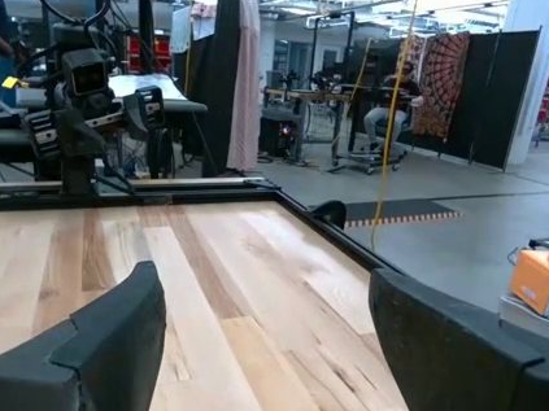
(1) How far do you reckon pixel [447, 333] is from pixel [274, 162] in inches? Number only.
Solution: 201.6
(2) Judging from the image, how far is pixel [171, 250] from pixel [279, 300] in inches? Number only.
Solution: 7.0
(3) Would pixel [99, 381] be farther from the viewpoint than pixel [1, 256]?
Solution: No
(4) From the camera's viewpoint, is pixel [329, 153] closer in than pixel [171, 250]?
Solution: No
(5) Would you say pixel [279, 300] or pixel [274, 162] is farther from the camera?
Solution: pixel [274, 162]
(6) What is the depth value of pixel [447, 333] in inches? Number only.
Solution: 3.0
